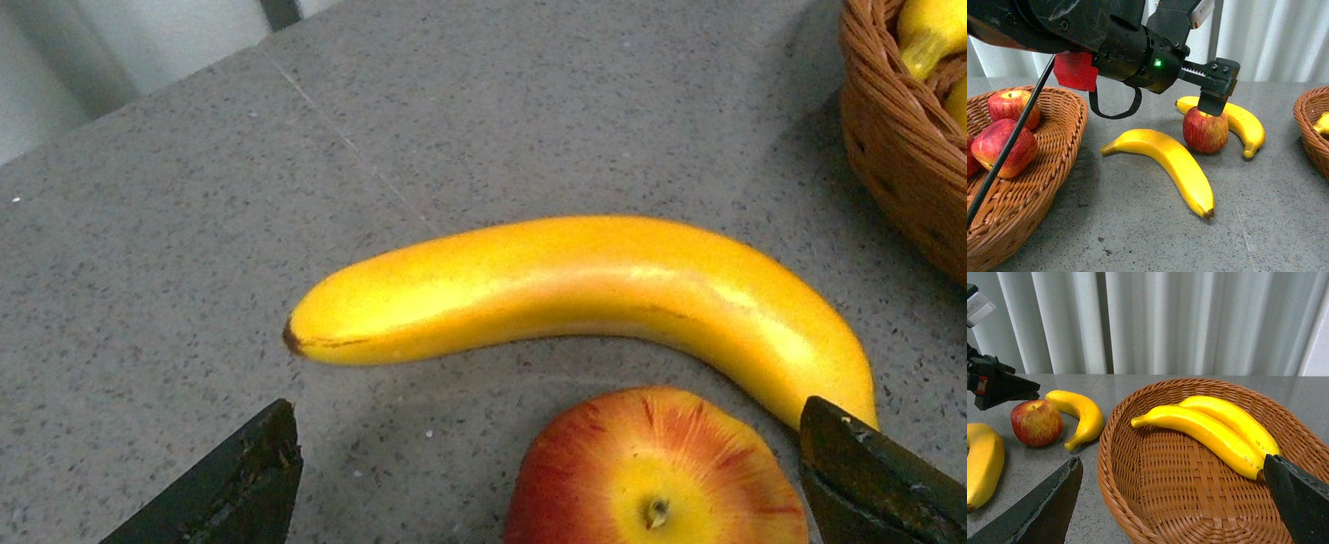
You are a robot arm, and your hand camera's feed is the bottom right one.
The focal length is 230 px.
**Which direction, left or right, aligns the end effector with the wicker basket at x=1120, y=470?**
Confirmed: left.

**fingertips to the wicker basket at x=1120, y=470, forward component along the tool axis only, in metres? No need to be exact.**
I'd say 0.11 m.

